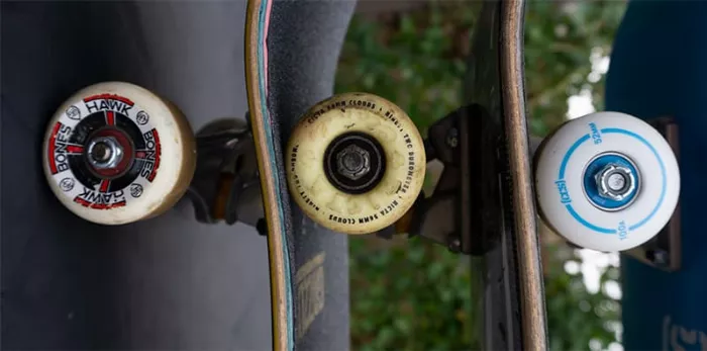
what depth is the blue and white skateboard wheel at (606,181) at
I'd say 14.2 in.
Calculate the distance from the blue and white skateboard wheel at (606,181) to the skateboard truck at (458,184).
The distance is about 2.8 in.
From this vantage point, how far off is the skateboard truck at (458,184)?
That's 16.1 in.
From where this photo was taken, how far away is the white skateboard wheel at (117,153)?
It's roughly 14.8 in from the lens.
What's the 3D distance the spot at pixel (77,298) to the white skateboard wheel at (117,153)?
It comes to 3.2 in.
